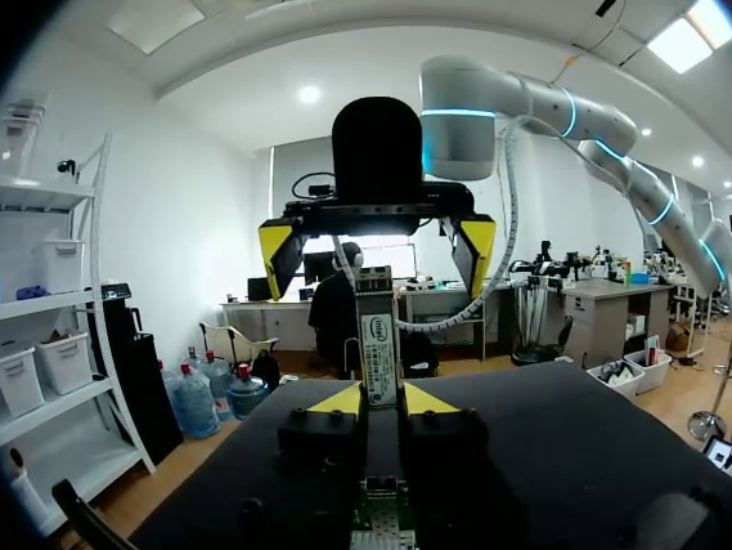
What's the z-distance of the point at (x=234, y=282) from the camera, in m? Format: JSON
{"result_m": 2.74}
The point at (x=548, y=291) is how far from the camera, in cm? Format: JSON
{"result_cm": 188}
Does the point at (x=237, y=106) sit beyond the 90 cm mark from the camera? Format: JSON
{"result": true}
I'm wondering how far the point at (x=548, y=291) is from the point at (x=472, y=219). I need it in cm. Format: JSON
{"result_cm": 229}
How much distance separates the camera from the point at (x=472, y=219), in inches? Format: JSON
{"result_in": 5}
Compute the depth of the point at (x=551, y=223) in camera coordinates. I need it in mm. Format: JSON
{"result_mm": 2511}
